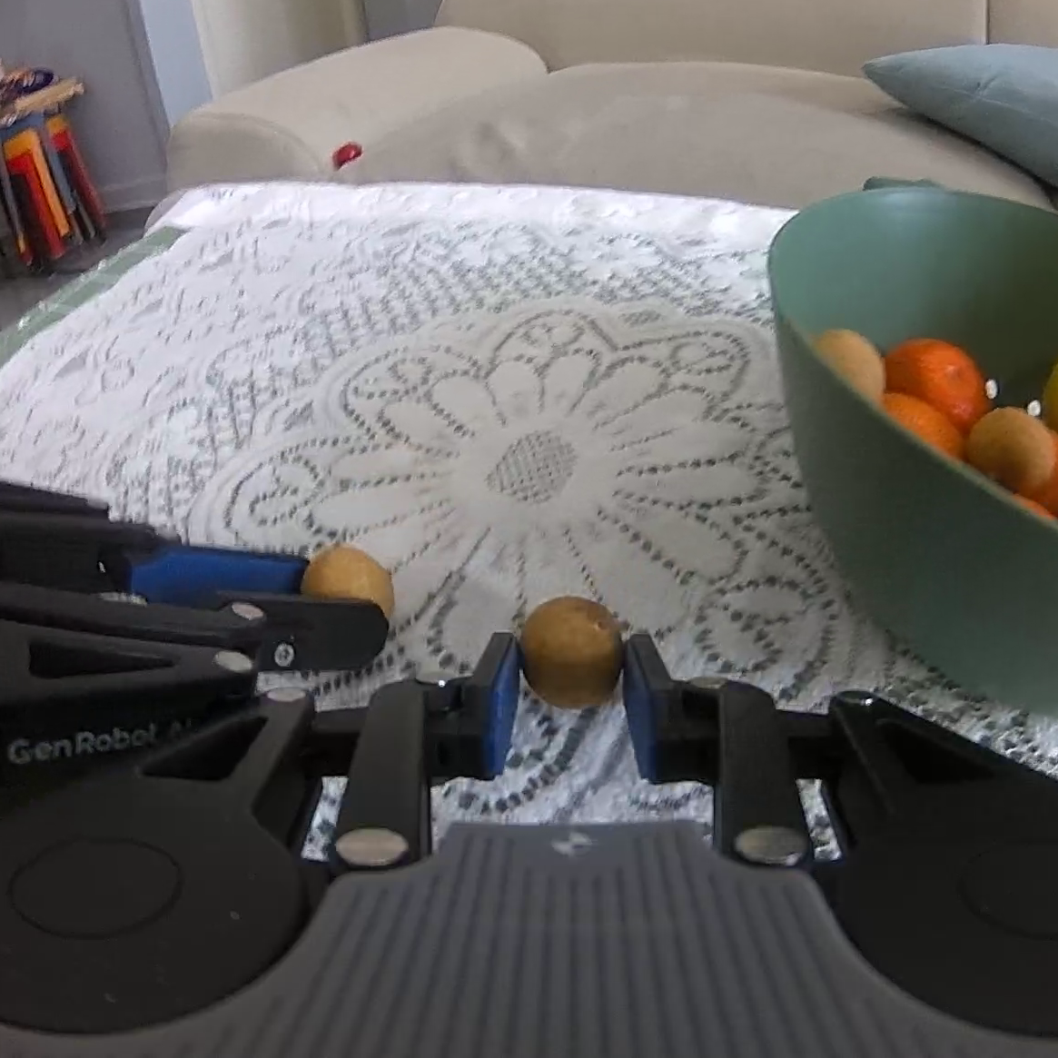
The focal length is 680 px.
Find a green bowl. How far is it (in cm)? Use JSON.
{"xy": [1029, 613], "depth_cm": 10.3}
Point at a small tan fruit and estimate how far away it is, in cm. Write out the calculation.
Pixel: (570, 637)
Edge pixels: (571, 597), (571, 707)
Apparent size = 707 - 597 = 110 px
Physical size: about 2.3 cm
Distance from the camera = focal length * physical size / apparent size = 680 * 2.3 / 110 = 14.2 cm
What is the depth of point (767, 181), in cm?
45.2
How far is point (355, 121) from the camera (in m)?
0.72
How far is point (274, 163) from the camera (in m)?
0.67
